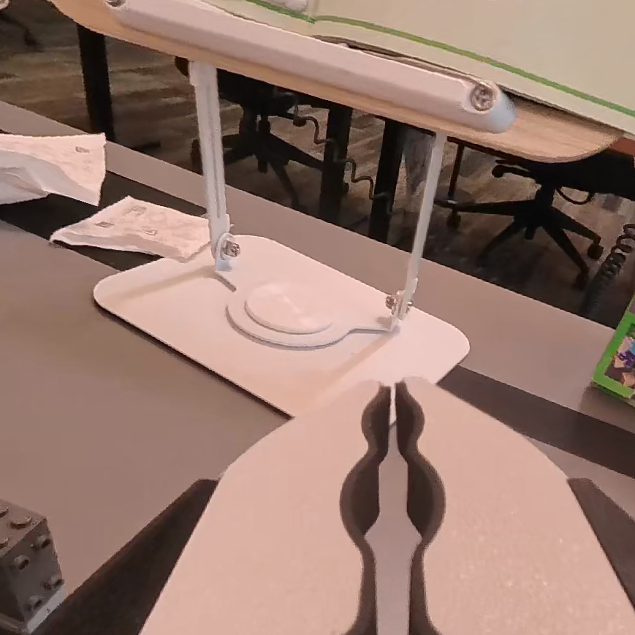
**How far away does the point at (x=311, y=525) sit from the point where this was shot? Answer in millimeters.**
83 millimeters

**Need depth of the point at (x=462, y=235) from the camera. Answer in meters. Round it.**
2.53 meters

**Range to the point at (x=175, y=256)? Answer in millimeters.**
472 millimeters

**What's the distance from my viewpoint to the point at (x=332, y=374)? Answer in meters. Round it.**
0.37 meters

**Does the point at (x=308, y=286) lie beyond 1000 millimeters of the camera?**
no

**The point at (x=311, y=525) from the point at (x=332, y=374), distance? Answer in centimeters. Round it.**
29 centimeters

